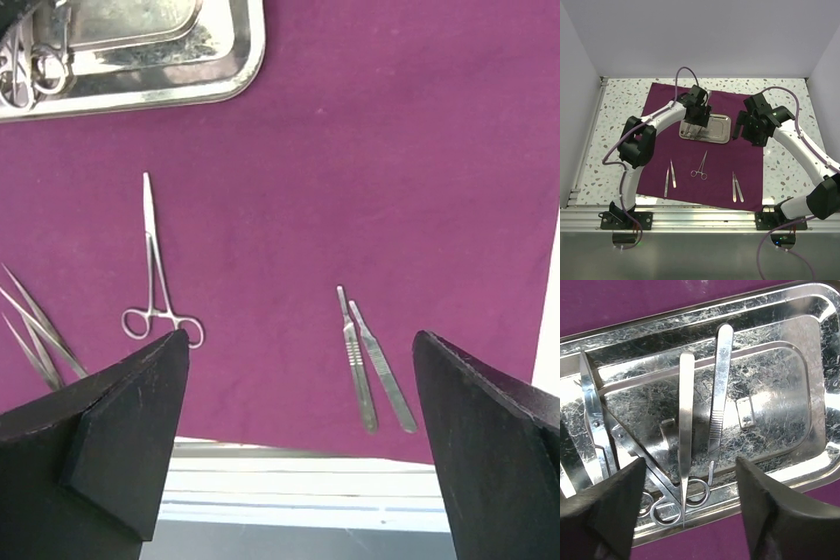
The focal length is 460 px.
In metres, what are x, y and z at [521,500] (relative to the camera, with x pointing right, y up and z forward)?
(0.040, -0.037, 0.073)

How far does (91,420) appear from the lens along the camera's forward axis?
8.2 cm

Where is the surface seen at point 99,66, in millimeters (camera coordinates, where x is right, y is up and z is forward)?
(-112, 133, 291)

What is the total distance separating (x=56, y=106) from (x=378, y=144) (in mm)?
212

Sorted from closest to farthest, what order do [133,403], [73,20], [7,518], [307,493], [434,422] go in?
[7,518] < [133,403] < [434,422] < [73,20] < [307,493]

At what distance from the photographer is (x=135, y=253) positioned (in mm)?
349

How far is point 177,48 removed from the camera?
0.274m

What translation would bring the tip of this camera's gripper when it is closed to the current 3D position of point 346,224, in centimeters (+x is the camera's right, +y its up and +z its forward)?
(3.6, 5.6, 14.7)

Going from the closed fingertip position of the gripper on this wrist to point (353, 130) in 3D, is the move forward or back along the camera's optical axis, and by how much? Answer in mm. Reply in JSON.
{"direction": "forward", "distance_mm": 120}

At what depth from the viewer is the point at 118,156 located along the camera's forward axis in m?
0.316

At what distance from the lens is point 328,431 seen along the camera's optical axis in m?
0.381

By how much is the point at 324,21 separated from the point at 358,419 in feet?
0.925

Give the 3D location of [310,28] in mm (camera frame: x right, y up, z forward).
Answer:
(17, 138, 251)

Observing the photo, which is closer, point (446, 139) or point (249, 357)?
point (446, 139)

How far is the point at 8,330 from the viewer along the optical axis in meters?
0.425

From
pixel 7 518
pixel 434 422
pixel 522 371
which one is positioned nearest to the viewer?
pixel 7 518

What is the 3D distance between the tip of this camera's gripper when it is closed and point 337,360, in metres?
0.204

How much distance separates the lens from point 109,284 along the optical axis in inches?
14.55

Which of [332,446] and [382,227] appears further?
[332,446]

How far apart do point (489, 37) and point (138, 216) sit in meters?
0.246

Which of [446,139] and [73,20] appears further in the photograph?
[73,20]

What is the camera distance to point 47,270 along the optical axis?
0.380 meters

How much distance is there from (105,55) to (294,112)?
123 millimetres

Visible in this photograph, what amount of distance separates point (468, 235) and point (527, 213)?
36 mm

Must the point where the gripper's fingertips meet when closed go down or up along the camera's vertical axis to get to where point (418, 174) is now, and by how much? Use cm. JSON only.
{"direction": "up", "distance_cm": 8.3}

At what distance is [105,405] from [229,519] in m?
0.445

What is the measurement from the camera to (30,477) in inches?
2.54
